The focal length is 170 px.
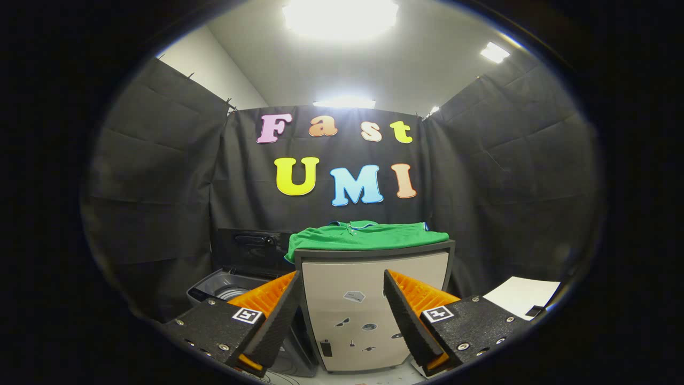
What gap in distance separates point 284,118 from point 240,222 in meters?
1.003

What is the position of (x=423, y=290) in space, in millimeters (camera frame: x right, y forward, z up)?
(57, 104, -77)

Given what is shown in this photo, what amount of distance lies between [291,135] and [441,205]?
4.169 feet

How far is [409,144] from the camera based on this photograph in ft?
4.235

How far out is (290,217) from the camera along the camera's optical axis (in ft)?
3.674

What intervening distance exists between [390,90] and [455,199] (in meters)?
2.372

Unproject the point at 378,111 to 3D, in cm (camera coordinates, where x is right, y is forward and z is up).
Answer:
(28.4, 138.4, 91.4)

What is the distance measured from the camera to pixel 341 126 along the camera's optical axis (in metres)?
1.308

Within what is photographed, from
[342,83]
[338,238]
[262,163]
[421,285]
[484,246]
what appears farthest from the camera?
[342,83]

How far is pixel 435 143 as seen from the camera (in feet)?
3.904

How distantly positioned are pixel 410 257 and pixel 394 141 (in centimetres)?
117.1

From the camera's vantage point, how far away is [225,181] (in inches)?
39.86

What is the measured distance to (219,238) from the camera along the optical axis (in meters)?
0.595

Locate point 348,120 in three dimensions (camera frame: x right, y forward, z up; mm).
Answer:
(12, 1326, 755)

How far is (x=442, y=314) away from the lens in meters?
0.063

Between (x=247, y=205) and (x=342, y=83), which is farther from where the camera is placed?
(x=342, y=83)

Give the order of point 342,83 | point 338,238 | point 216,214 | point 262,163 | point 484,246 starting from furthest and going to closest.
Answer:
point 342,83 > point 262,163 > point 216,214 > point 484,246 > point 338,238

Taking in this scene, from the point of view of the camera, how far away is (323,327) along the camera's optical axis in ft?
1.235

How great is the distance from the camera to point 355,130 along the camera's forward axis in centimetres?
130.1

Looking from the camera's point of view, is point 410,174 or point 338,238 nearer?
point 338,238

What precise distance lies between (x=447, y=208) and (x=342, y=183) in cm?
75.8

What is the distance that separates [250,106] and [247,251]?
2.376m

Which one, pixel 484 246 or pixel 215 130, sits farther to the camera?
pixel 215 130
